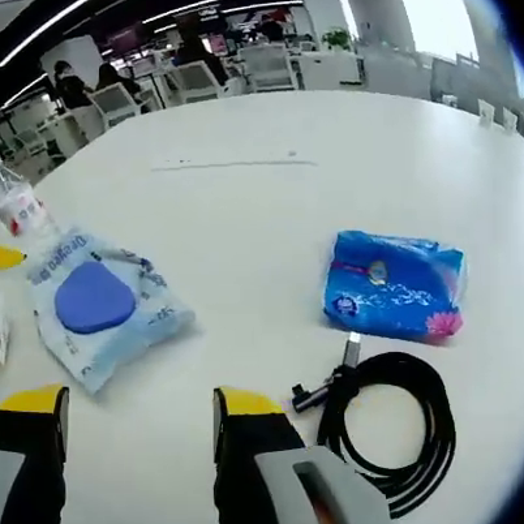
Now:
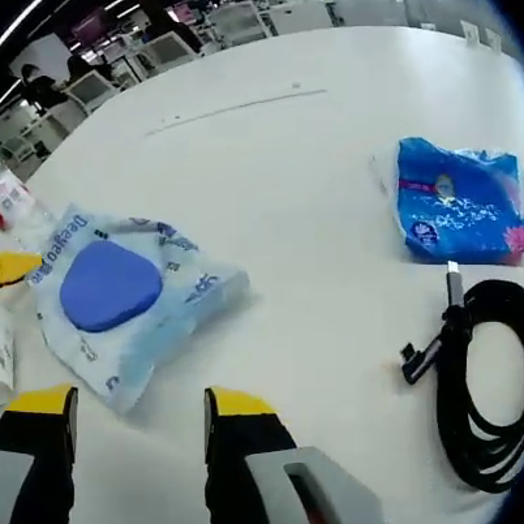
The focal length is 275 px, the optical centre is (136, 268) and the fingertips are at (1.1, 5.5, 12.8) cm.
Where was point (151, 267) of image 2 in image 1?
[129, 293]
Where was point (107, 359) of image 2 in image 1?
[85, 354]
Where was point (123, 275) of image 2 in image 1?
[106, 294]
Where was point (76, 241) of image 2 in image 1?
[74, 258]
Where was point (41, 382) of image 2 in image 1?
[31, 367]
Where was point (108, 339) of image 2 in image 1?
[88, 340]
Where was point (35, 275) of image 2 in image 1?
[35, 278]
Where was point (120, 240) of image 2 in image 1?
[109, 265]
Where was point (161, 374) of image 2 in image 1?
[121, 371]
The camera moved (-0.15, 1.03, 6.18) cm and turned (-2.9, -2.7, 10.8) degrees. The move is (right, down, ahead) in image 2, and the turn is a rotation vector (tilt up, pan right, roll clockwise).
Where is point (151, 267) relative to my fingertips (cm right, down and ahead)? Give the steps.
In image 1: (129, 293)
Lens distortion: too large to triangulate
Depth ≈ 19.5 cm
Right of the camera = (x − centre x) × depth / focal length = (151 − 136) × 19.5 / 275 = 1.1 cm
Down from the camera = (y − centre y) × depth / focal length = (267 − 268) × 19.5 / 275 = -0.1 cm
From the fingertips = (right, down, depth) − fingertips = (1.1, -0.1, 19.5) − (1.1, 5.5, 12.8) = (0.0, -5.6, 6.7) cm
Between the fingers? no
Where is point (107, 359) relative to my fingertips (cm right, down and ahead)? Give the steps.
In image 1: (85, 354)
Lens distortion: too large to triangulate
Depth ≈ 16.1 cm
Right of the camera ≈ -1.8 cm
Down from the camera ≈ 5.5 cm
From the fingertips = (right, down, depth) − fingertips = (-1.8, 5.5, 16.1) − (1.1, 5.5, 12.8) = (-2.9, 0.0, 3.3) cm
Between the fingers? no
